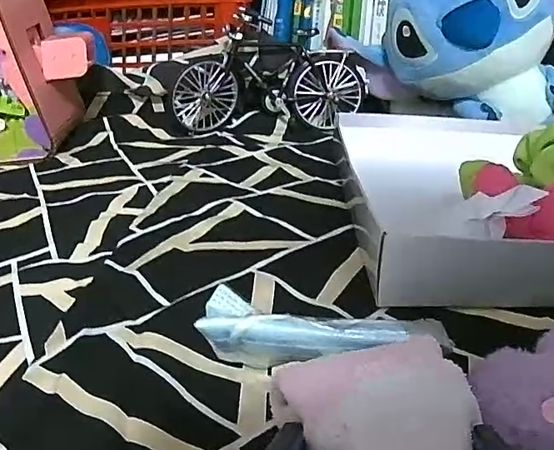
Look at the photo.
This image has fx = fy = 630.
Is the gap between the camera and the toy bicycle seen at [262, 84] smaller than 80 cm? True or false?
True.
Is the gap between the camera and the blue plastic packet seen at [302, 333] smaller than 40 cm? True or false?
True.
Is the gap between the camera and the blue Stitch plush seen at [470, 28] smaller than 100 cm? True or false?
True.
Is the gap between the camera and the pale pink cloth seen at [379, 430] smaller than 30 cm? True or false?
True.
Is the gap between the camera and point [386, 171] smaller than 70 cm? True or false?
True.
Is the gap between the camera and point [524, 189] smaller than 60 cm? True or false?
True.
